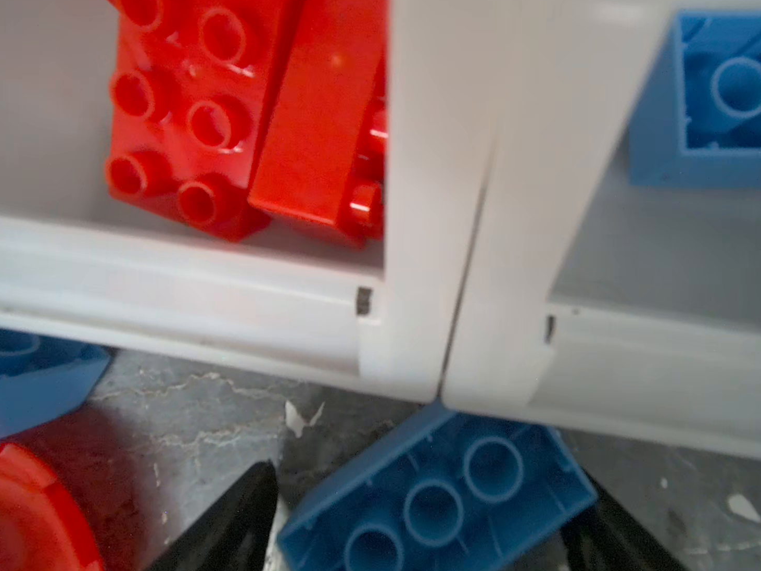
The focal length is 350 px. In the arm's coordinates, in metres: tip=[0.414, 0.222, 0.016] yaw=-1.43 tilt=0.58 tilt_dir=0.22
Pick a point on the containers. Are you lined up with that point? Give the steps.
Containers: pixel (211, 292)
Going straight down, the gripper lands at: (414, 479)
Gap right in the picture ≈ -0.033 m
Gap up in the picture ≈ 0.044 m
Picture right, in the arm's axes = (cos(yaw), sin(yaw)) = (cos(-1.43), sin(-1.43)) = (0.140, -0.990)
Picture up, in the arm's axes = (-sin(yaw), cos(yaw)) = (0.990, 0.140)
Move = gap right × picture right + gap up × picture up = -0.033 × (0.140, -0.990) + 0.044 × (0.990, 0.140) = (0.039, 0.039) m
New position = tip + move = (0.414, 0.222) + (0.039, 0.039) = (0.453, 0.261) m
Length of the move = √(0.039² + 0.039²) = 0.055 m
Lined up (within 0.02 m)? 0.055 ≥ 0.02, so no
